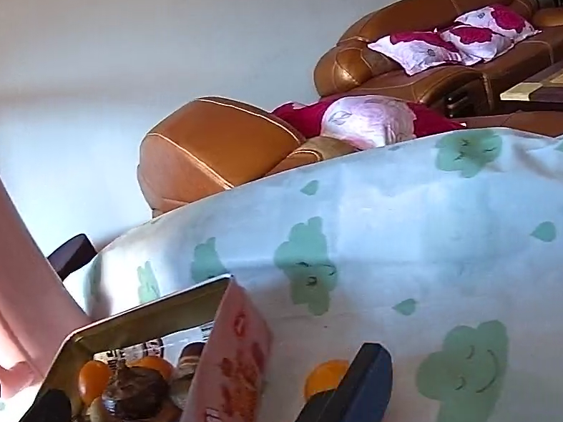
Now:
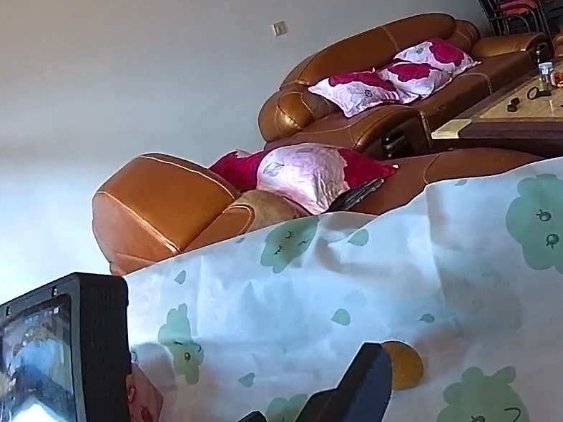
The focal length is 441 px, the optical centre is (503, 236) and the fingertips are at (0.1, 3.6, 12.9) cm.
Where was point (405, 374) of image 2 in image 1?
out of view
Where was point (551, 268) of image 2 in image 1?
out of view
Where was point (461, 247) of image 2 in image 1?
out of view
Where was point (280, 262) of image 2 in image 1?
[469, 166]
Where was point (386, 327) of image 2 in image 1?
out of view
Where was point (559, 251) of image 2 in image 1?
out of view
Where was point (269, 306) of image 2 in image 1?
[451, 216]
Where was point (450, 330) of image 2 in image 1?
out of view
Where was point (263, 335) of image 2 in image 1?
[436, 252]
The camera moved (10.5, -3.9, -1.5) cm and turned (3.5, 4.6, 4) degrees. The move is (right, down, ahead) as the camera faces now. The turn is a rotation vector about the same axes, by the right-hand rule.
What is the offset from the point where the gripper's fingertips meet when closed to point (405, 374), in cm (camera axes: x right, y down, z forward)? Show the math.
Match in image 1: out of view, so can't triangulate
Depth by eye ≈ 22.5 cm
Right of the camera ≈ -5.3 cm
Down from the camera ≈ 7.4 cm
From the fingertips = (right, down, depth) − fingertips = (-5.3, 7.4, 22.5) − (0.1, 3.6, 12.9) = (-5.4, 3.8, 9.6) cm
If I closed now, would that point be between the fingertips? no
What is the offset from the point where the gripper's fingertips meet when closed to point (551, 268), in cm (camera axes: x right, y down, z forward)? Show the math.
Match in image 1: out of view, so can't triangulate
Depth by eye ≈ 24.7 cm
Right of the camera = (x − centre x) × depth ÷ focal length = (551 − 503) × 24.7 ÷ 441 = 2.7 cm
Down from the camera = (y − centre y) × depth ÷ focal length = (268 − 236) × 24.7 ÷ 441 = 1.8 cm
From the fingertips = (right, down, depth) − fingertips = (2.7, 1.8, 24.7) − (0.1, 3.6, 12.9) = (2.6, -1.8, 11.8) cm
If I closed now, would that point be between the fingertips? no
